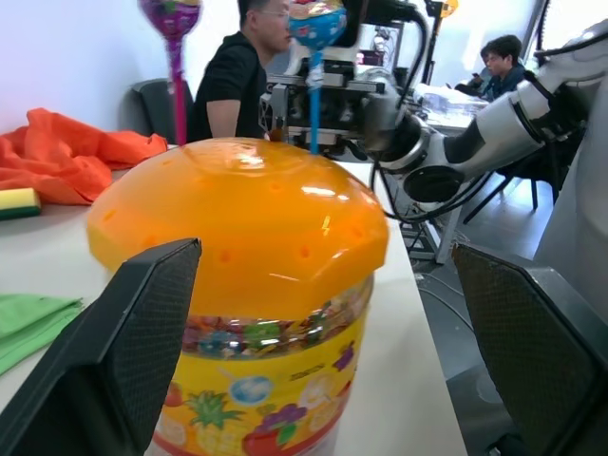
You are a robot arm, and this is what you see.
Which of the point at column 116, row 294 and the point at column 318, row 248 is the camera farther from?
The point at column 318, row 248.
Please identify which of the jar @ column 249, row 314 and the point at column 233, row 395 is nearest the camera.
The jar @ column 249, row 314.
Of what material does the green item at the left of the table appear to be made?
It appears to be fabric.
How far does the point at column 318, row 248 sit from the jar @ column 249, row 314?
0.036 meters.
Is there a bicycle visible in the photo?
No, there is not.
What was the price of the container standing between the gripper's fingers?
The photo cannot show its price.
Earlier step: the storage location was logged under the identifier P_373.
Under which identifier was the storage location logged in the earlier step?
The storage location was logged under the identifier P_373.
